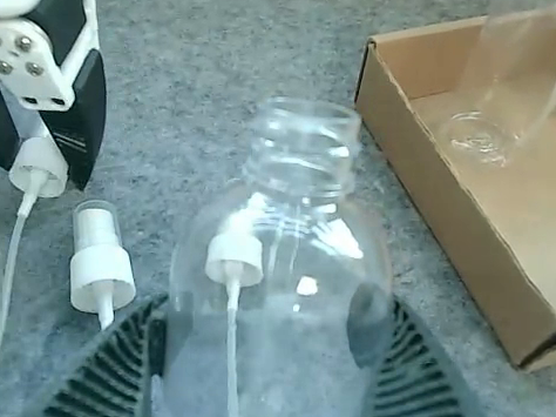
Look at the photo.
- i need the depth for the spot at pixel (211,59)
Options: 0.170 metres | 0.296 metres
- 0.296 metres
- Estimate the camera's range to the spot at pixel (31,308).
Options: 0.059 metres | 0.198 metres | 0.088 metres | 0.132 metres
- 0.198 metres
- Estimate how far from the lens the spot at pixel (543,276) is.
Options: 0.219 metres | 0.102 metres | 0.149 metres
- 0.219 metres
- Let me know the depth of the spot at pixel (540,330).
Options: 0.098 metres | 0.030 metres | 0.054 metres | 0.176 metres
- 0.176 metres
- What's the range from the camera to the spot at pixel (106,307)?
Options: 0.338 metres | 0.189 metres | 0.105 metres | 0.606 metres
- 0.189 metres
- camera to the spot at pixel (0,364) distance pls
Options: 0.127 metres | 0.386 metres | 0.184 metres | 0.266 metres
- 0.184 metres
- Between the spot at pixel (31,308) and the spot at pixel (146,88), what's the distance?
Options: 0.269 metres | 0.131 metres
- 0.131 metres
